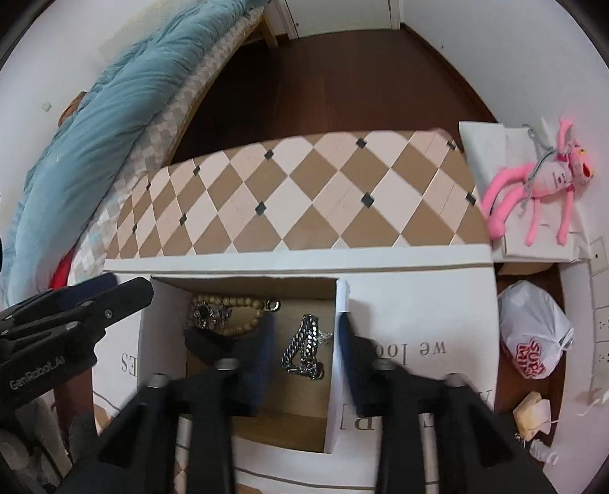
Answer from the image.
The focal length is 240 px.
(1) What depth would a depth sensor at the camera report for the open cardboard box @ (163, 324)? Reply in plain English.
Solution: The depth of the open cardboard box @ (163, 324) is 0.20 meters.
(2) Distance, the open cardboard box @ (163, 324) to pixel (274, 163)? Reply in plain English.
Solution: The open cardboard box @ (163, 324) and pixel (274, 163) sit about 0.23 meters from each other.
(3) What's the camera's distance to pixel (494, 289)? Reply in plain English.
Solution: The estimated depth of pixel (494, 289) from the camera is 0.18 meters.
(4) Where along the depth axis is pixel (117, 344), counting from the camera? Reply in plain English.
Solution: Pixel (117, 344) sits 0.26 meters from the camera.
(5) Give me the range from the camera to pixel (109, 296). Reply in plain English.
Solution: Pixel (109, 296) is at a depth of 0.09 meters.
